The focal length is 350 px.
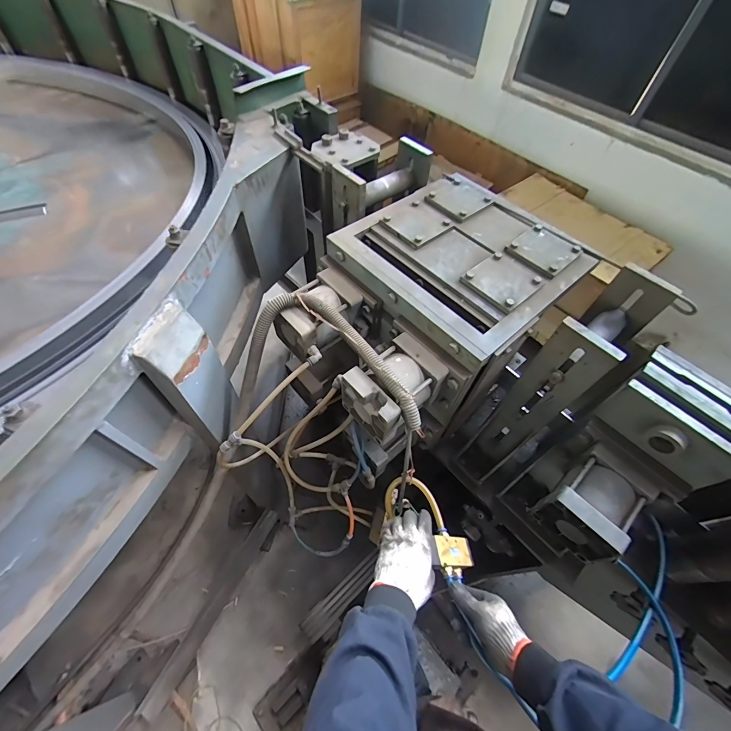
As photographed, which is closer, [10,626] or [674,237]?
[10,626]

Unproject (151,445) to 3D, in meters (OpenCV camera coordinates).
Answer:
(-0.497, 0.186, 0.805)

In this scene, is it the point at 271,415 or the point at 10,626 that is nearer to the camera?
the point at 10,626

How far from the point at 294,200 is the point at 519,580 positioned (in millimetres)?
1587

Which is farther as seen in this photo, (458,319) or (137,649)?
(137,649)

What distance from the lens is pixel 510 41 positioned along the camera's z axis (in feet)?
4.152

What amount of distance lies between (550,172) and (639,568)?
137.4cm

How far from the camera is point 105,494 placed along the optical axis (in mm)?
718

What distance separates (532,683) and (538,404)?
0.479 metres

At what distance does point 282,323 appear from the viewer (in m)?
0.777

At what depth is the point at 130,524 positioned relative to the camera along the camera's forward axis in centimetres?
76.7

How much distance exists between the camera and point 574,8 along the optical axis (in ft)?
3.606

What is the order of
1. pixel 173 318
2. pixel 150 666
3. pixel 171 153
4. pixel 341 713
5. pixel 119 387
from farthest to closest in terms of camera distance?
pixel 171 153 → pixel 150 666 → pixel 173 318 → pixel 119 387 → pixel 341 713

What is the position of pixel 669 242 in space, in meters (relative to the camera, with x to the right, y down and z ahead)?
(0.953, -0.385, 1.090)

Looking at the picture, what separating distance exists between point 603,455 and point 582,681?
40.5 cm

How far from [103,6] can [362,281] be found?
1831 mm

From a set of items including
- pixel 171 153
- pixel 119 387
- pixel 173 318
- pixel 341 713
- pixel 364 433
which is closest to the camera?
pixel 341 713

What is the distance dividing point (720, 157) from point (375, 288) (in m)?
0.890

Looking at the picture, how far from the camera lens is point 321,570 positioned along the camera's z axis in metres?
1.399

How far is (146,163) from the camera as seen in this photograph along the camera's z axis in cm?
170.8

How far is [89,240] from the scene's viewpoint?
1.261 meters

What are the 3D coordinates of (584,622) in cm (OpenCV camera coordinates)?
(76.9, 90.1, 121.8)

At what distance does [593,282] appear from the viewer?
49.22 inches
